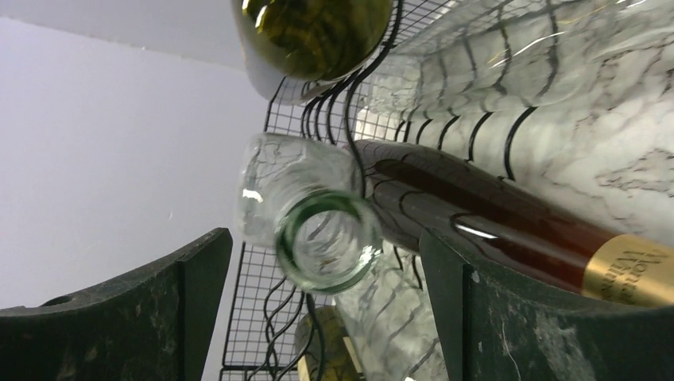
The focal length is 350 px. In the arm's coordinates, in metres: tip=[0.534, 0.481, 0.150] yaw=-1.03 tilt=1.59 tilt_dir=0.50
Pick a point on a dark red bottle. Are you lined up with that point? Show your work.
Dark red bottle: at (509, 226)
Where the gripper would land if lowered straight down: (326, 236)
Error right in the picture ≈ 0.029 m
Error up in the picture ≈ 0.001 m
Picture right, in the arm's axes = (cos(yaw), sin(yaw)) = (cos(-1.03), sin(-1.03)) = (0.515, -0.857)
Picture up, in the arm's axes = (-sin(yaw), cos(yaw)) = (0.857, 0.515)
Move = error right × picture right + error up × picture up = 0.029 × (0.515, -0.857) + 0.001 × (0.857, 0.515) = (0.016, -0.024) m
Goal = tip + move = (0.534, 0.481) + (0.016, -0.024) = (0.550, 0.457) m
Distance to move = √(0.016² + (-0.024)²) = 0.029 m
Lined up (within 0.02 m)? 0.029 ≥ 0.02, so no
